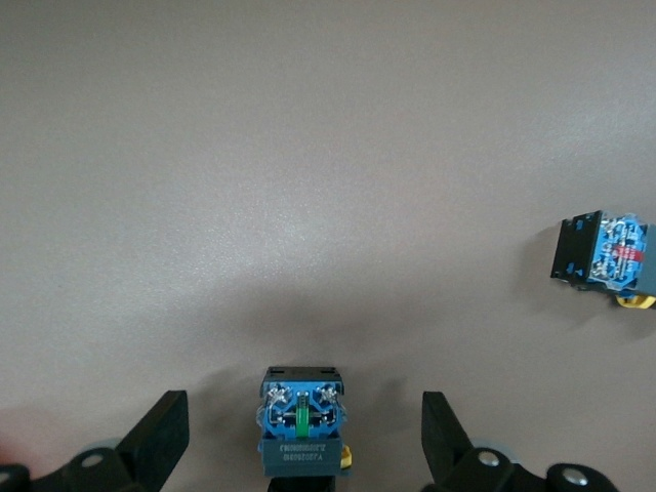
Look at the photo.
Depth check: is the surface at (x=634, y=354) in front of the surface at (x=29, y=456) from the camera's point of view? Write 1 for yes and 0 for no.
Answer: 0
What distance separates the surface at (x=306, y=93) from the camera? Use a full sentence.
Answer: The distance between the camera and the surface at (x=306, y=93) comes out to 7.9 inches.
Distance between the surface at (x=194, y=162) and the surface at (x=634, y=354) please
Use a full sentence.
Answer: The straight-line distance between the surface at (x=194, y=162) and the surface at (x=634, y=354) is 9.8 inches.
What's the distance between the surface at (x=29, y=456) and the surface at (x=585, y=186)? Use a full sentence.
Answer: In the real scene, the surface at (x=29, y=456) and the surface at (x=585, y=186) are separated by 11.9 inches, point to point.
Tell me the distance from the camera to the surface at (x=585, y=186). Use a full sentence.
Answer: The estimated depth of the surface at (x=585, y=186) from the camera is 8.3 inches.
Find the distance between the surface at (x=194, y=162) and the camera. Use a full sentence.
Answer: The surface at (x=194, y=162) lies at roughly 7.5 inches from the camera.
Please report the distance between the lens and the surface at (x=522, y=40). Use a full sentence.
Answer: Looking through the camera, the surface at (x=522, y=40) is about 8.4 inches away.
